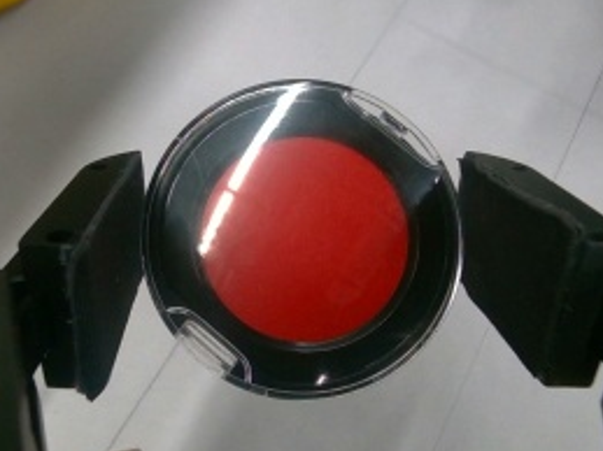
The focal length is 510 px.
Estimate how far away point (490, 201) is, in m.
0.096
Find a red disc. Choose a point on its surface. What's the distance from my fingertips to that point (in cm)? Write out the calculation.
Where the fingertips would meet: pixel (290, 210), depth ≈ 10.8 cm
Red disc: pixel (303, 233), depth ≈ 9.0 cm
Forward = object depth - fingertip depth = 9.0 - 10.8 = -1.8 cm
Right of the fingertips ≈ 0.2 cm
Down from the fingertips ≈ 0.5 cm
Straight-line distance = sqrt(forward^2 + right^2 + down^2) = sqrt((-1.8)^2 + 0.2^2 + 0.5^2) = 1.9 cm
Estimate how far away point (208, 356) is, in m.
0.086
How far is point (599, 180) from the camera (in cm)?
20.7
